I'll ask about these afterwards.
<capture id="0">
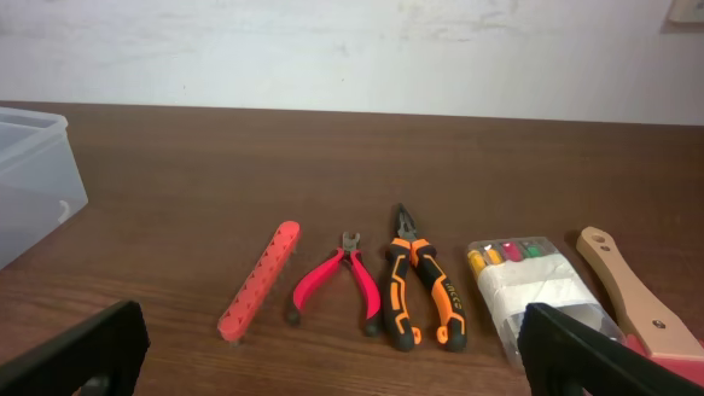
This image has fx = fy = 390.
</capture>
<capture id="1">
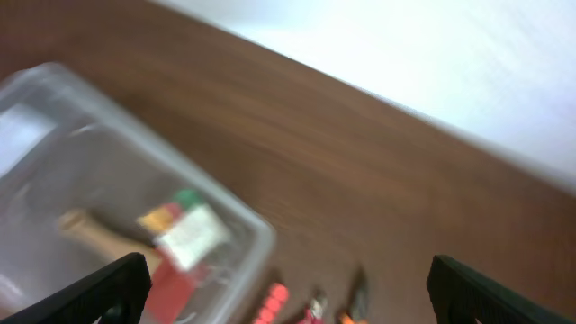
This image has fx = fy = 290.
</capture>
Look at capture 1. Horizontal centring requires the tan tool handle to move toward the right.
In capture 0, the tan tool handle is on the right.
